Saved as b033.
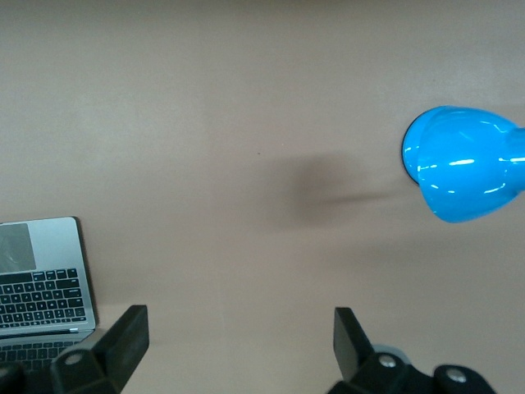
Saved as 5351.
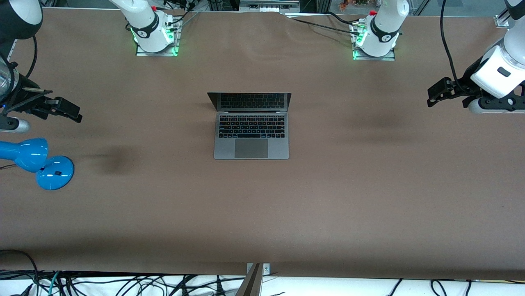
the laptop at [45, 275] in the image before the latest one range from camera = 22 inches
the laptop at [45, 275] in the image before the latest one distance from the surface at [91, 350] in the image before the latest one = 22 inches
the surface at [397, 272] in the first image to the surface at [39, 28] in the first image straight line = 29 inches
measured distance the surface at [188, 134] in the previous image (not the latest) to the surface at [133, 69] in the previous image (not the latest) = 5 inches
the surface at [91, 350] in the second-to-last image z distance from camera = 4 inches
